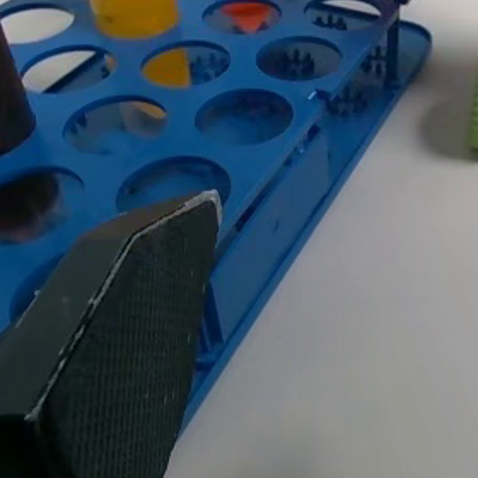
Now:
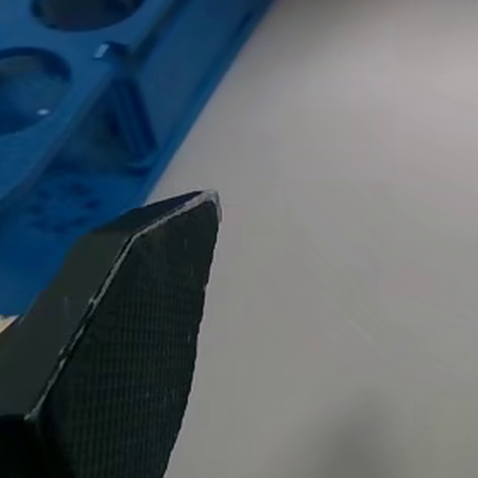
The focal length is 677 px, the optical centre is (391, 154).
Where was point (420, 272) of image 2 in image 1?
out of view
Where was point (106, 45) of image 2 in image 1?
hidden
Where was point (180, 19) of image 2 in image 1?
[259, 210]
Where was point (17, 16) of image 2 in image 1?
[103, 206]
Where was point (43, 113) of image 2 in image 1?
hidden
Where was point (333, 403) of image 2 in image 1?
out of view
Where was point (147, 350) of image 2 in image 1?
on the gripper
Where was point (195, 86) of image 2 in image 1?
[267, 271]
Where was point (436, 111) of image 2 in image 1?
out of view
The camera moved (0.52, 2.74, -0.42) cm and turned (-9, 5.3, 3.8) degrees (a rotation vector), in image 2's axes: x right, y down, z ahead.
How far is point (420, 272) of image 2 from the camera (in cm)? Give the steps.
Match in image 1: out of view, so can't triangulate
Estimated depth ≈ 17.3 cm
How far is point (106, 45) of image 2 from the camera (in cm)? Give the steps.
Match in image 1: hidden, so can't triangulate
Estimated depth ≈ 16.5 cm
